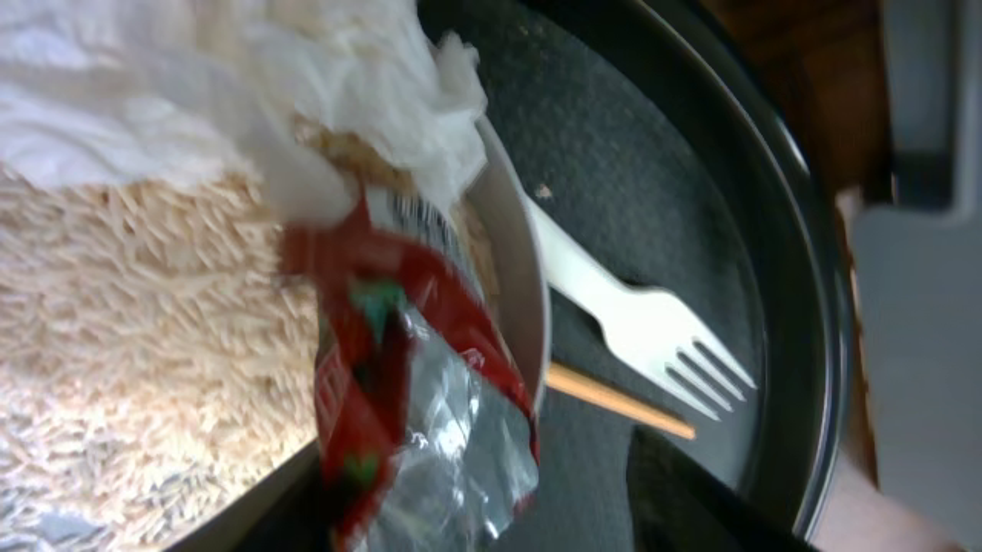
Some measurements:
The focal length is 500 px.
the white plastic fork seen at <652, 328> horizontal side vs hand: right
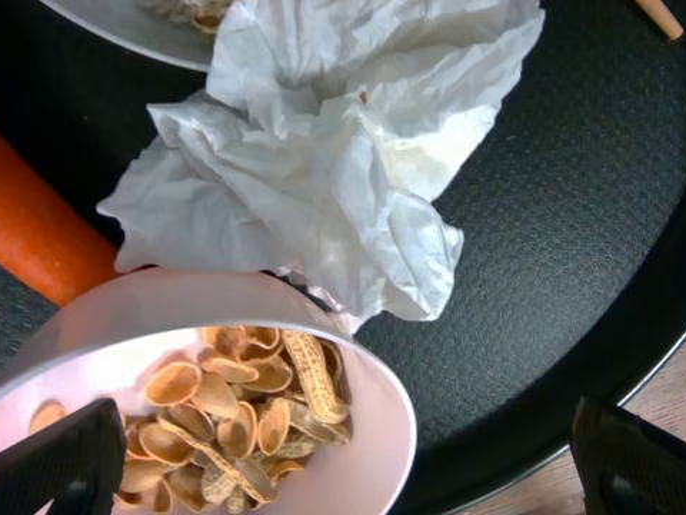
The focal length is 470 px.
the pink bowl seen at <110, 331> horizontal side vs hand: left
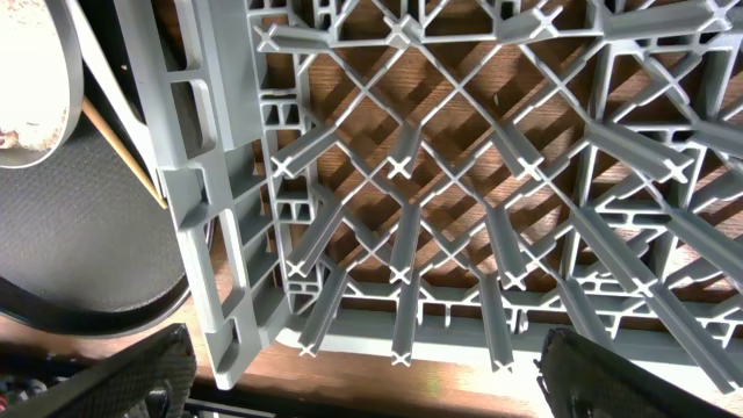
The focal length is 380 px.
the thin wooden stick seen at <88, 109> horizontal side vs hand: left
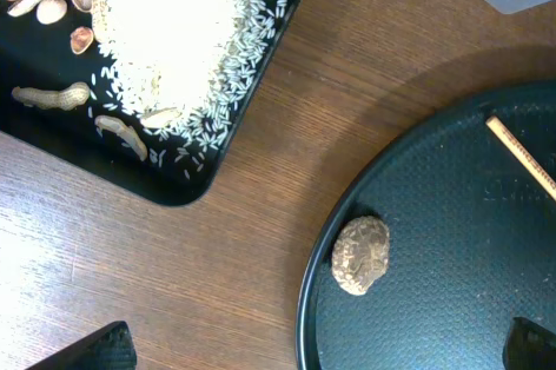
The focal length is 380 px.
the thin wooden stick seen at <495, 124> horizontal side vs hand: right
